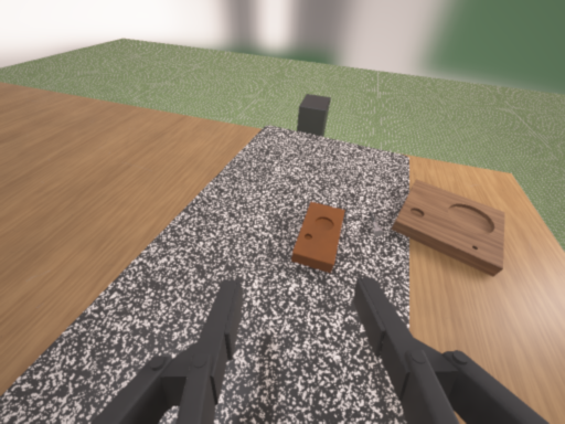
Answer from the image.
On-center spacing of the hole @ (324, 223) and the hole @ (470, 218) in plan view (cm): 16
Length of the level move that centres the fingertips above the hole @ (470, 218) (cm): 23
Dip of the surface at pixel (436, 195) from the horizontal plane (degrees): 0
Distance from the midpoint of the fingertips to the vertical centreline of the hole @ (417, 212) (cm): 19
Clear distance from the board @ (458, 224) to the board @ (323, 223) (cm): 5
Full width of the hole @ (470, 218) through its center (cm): 5
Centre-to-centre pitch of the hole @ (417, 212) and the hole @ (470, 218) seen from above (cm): 6
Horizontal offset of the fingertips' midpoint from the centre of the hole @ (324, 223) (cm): 11
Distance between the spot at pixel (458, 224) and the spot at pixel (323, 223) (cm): 15
